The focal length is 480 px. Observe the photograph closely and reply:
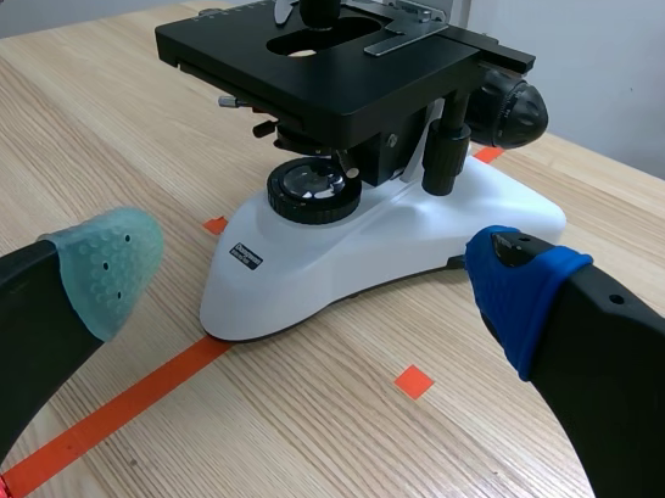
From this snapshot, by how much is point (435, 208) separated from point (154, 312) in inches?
8.65

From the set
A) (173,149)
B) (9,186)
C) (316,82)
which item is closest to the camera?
(316,82)

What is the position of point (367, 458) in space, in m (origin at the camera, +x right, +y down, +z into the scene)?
(0.020, 0.122, 0.279)

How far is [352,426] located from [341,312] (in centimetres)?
8.8

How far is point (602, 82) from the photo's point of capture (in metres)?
1.183

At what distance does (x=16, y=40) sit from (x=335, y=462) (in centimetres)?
76.8

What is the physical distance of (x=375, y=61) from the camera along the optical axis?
0.762 feet

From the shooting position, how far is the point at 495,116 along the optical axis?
0.320 metres

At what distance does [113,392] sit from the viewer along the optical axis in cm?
30.3

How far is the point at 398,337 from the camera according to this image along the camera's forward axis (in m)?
0.341

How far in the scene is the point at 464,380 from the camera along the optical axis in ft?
1.044

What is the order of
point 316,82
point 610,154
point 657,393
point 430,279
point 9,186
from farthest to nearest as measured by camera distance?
point 610,154
point 9,186
point 430,279
point 316,82
point 657,393

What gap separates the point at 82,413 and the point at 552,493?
0.914 ft

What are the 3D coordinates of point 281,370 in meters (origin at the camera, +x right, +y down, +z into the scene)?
(-0.033, 0.080, 0.318)

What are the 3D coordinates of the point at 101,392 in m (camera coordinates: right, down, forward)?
(-0.144, 0.089, 0.303)

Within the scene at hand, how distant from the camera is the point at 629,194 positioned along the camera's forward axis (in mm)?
484

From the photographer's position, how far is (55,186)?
45.2 cm

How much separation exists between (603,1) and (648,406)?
1300 millimetres

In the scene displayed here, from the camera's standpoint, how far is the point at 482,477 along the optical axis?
273 millimetres

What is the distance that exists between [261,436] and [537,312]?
230 mm

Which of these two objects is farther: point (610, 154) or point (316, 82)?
point (610, 154)

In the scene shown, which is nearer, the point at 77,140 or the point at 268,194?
the point at 268,194
